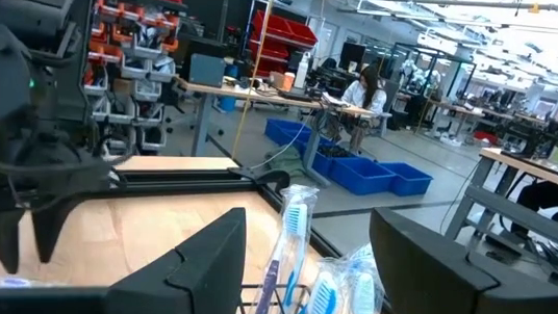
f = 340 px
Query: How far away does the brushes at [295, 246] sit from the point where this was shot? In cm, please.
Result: ~29 centimeters
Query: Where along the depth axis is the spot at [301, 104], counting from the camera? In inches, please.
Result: ~104 inches
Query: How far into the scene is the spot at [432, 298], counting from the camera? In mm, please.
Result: ~71 millimeters
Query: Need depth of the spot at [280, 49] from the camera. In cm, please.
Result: ~470 centimeters
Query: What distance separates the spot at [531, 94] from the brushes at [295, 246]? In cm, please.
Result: ~570 centimeters
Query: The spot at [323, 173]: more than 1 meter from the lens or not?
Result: yes
